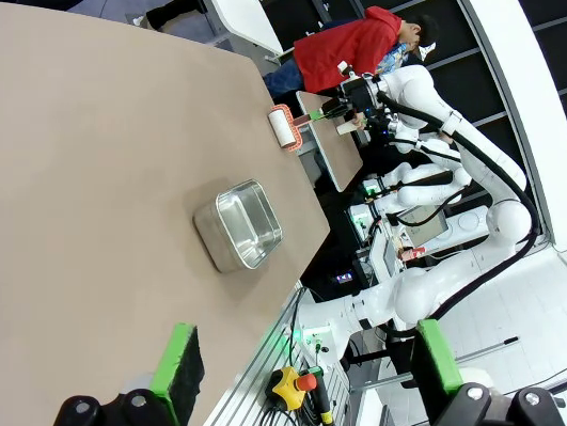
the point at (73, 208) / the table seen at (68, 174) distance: 4 cm.
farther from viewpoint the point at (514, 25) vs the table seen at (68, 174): The point at (514, 25).
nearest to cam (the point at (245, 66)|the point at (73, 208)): The point at (73, 208).
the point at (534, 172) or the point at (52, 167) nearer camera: The point at (52, 167).
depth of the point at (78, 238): 38 cm.
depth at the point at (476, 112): 415 cm.
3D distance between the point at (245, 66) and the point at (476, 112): 401 cm.
